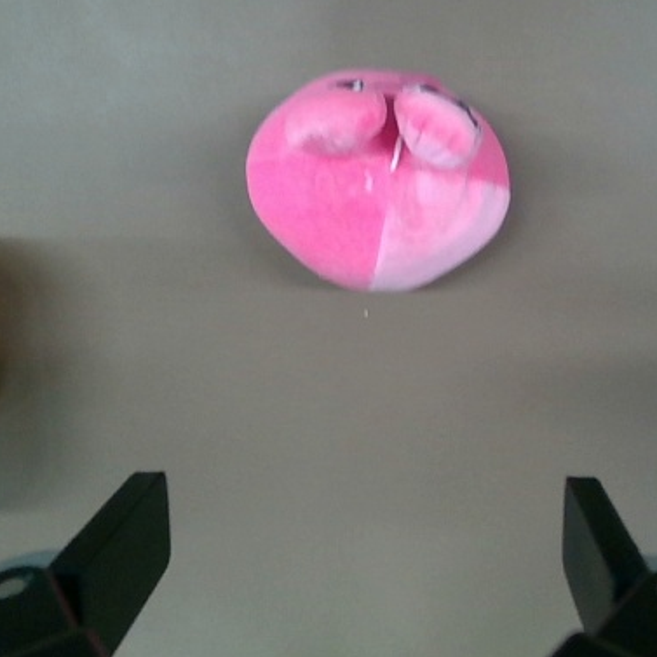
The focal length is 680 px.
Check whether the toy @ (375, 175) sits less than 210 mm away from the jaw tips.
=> no
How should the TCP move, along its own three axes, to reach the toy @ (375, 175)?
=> left by 12 mm, up by 75 mm and forward by 259 mm
